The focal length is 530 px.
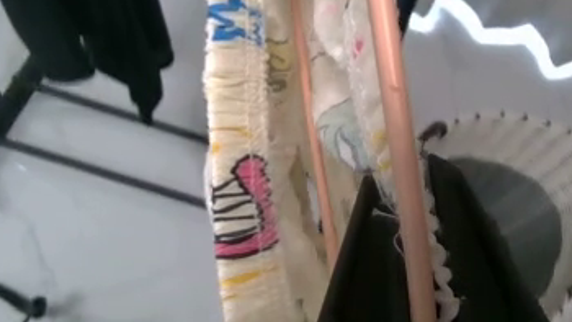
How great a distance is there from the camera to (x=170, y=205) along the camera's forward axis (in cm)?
118.7

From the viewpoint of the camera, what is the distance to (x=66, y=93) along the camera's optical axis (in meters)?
1.268

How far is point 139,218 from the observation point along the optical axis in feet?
3.832

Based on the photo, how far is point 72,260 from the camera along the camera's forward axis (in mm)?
1118

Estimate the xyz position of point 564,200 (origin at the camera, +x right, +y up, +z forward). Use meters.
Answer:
(0.503, -0.070, 0.884)

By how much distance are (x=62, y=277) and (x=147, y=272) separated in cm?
15.9

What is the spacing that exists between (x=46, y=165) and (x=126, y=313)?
36.6 centimetres

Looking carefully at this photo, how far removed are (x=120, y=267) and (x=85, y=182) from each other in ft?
0.669

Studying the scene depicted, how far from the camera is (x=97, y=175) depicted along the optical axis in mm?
1198

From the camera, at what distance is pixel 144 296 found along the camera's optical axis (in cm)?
109.8

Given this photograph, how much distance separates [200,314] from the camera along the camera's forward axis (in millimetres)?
1087

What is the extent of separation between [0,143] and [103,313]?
43.2cm

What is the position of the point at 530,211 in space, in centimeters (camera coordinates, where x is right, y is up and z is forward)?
(47.5, -9.8, 96.2)

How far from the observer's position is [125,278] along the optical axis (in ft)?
3.646

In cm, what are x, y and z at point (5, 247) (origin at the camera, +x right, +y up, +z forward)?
(-54.7, -17.4, 111.8)

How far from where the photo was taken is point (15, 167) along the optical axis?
3.904 feet

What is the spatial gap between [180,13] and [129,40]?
65.8cm

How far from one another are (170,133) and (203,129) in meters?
0.073
